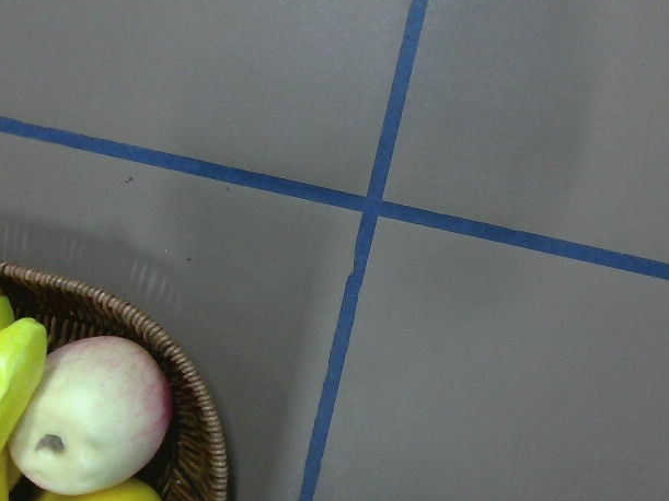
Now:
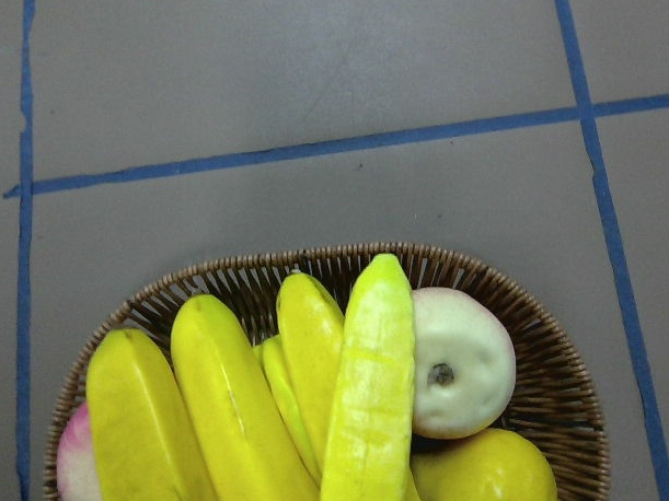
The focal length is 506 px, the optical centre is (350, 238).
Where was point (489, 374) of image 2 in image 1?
[93, 459]
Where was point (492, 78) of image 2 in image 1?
[294, 134]
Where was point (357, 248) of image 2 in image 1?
[53, 282]
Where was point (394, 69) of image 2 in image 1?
[199, 86]
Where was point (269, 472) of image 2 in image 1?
out of view
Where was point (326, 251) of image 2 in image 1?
[25, 275]
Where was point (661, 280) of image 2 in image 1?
[368, 395]
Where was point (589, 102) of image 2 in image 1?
[380, 197]
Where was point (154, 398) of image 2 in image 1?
out of view
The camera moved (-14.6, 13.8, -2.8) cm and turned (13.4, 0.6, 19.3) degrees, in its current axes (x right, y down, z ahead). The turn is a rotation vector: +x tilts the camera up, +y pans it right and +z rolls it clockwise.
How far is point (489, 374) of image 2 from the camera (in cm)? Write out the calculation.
Match in image 1: (93, 459)
Lens distortion: small
Without the rotation = (93, 459) rotated by (-13.4, -0.6, -19.3) degrees = (167, 712)
Disparity in y = 712 - 374 = 338 px
Pixels from centre = 712 - 238 = 474 px
Depth = (focal length * move down - pixels from centre * move ahead) / disparity = (506 * 13.8 - 474 * (-2.8)) / 338 = (6982.8 - (-1327.2)) / 338 = 8310 / 338 = 24.6 cm
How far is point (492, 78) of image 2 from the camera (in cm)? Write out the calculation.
Match in image 1: (294, 134)
Lens distortion: small
Without the rotation = (294, 134) rotated by (-13.4, -0.6, -19.3) degrees = (278, 276)
Disparity in x = 278 - 492 = -214 px
Pixels from centre = 278 - 350 = -72 px
Depth = (focal length * move right - pixels from centre * move ahead) / disparity = (506 * (-14.6) - (-72) * (-2.8)) / (-214) = (-7387.6 - 201.6) / (-214) = -7589.2 / (-214) = 35.5 cm
